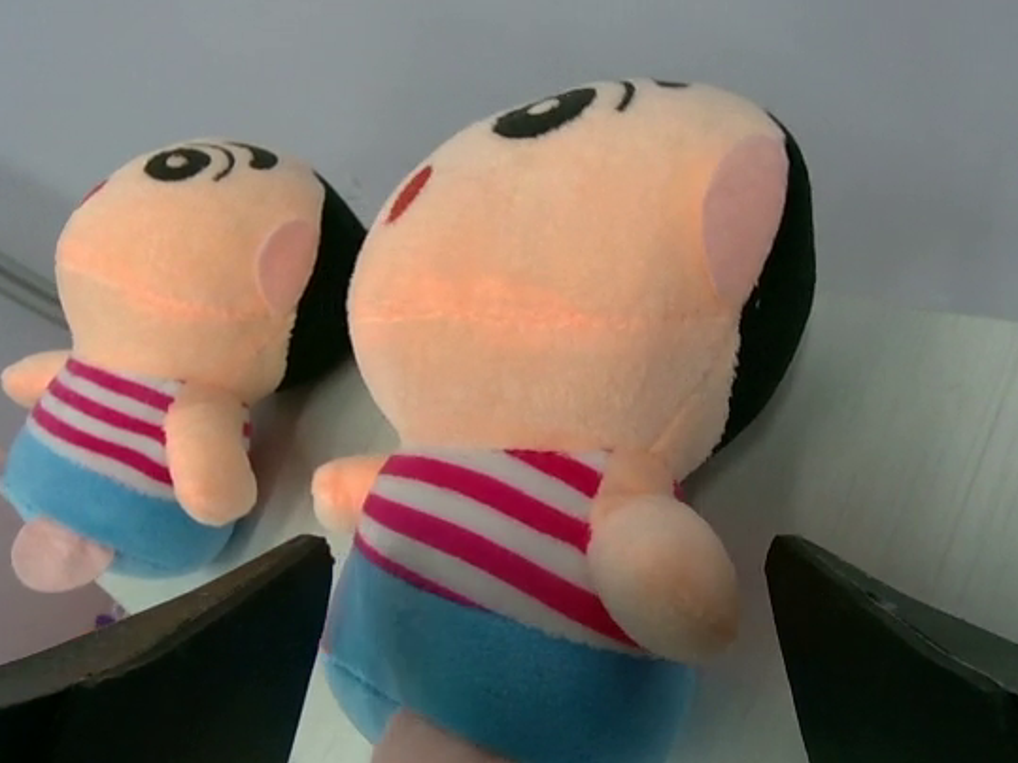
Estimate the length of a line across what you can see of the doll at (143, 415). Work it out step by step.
Real size ≈ 16.2 cm
Opposite edges: (58, 590), (272, 154)
Size in the image = √((272 − 58)² + (590 − 154)²) = 486 px
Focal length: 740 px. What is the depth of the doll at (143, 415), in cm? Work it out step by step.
Distance = focal length × real size ÷ size in the image = 740 × 16.2 ÷ 486 = 24.7 cm
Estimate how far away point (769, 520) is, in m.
0.198
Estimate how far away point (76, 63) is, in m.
0.472
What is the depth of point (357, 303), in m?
0.154
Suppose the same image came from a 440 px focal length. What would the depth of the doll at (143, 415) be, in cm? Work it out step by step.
Distance = focal length × real size ÷ size in the image = 440 × 16.2 ÷ 486 = 14.7 cm
